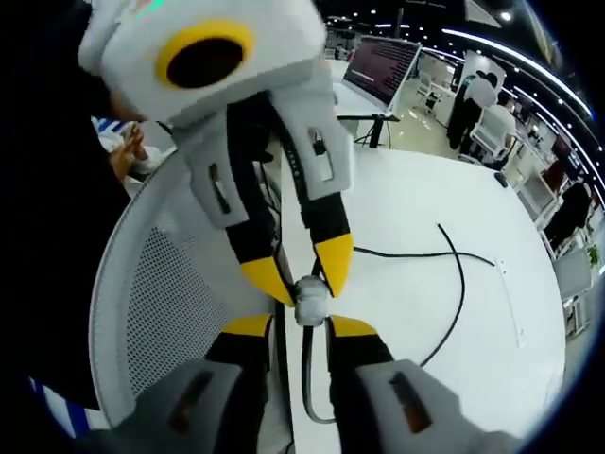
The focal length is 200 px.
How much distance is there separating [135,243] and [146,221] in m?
0.026

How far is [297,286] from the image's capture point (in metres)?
0.120

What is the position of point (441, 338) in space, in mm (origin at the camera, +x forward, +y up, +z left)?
(258, -198, -254)

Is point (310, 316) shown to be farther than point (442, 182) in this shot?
No

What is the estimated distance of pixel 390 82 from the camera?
0.410 metres

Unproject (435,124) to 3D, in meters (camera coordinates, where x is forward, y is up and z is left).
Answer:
(3.067, 2.206, -2.775)

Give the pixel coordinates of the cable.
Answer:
[462, 281]

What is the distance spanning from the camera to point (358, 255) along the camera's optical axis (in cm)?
36.5

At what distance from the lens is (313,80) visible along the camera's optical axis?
7.2 centimetres

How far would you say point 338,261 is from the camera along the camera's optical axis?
106mm

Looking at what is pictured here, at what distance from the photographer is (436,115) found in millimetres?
3124

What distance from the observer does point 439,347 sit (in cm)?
24.7

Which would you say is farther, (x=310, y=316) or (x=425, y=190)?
(x=425, y=190)

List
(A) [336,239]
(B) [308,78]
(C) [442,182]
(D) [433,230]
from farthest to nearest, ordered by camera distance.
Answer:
(C) [442,182] → (D) [433,230] → (A) [336,239] → (B) [308,78]

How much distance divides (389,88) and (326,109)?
1.763 feet

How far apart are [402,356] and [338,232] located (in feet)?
0.960

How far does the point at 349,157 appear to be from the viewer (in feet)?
0.288

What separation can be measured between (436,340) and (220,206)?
1.270 ft
